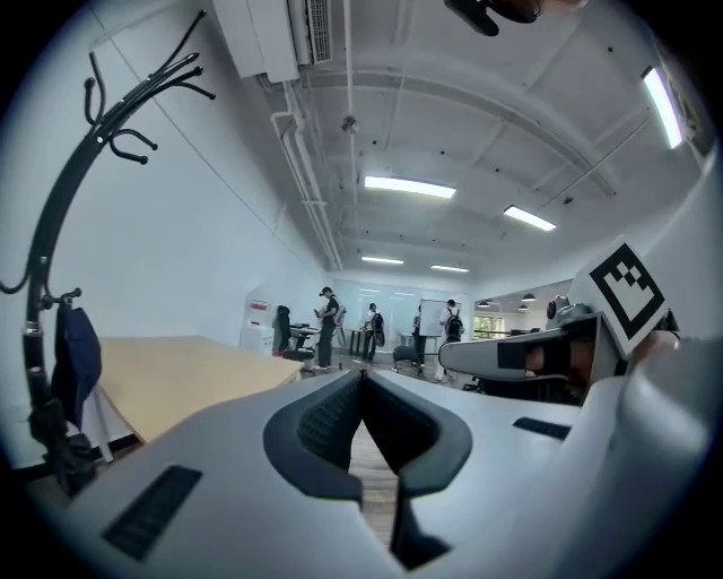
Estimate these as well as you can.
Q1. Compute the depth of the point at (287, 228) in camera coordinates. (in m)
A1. Approximately 2.68 meters.

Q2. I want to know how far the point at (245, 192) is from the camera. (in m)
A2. Approximately 1.58 meters.

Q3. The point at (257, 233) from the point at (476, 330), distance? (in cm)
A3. Approximately 538 centimeters.

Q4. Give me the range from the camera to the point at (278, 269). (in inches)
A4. Approximately 101 inches.

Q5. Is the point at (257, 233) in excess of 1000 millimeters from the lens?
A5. Yes.

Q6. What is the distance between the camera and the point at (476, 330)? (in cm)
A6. Approximately 419 centimeters.

